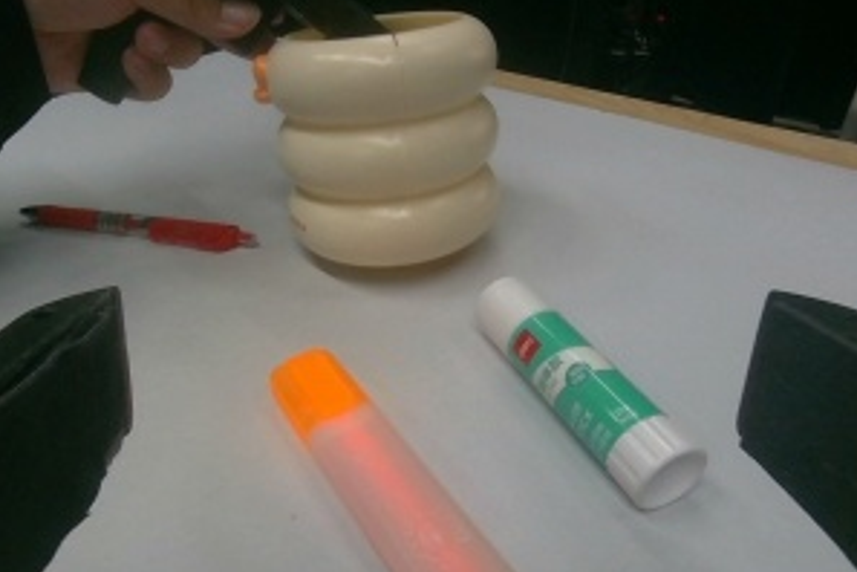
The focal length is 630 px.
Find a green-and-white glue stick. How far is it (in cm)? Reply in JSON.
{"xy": [587, 391], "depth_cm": 20.0}
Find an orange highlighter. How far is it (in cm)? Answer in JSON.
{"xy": [393, 486], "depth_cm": 18.2}
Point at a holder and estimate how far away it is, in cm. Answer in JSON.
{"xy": [385, 140], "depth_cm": 25.2}
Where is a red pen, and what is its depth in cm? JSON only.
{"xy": [139, 229], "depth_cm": 33.9}
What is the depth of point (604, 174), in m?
0.375
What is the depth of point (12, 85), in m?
0.266
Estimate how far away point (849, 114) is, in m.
1.411
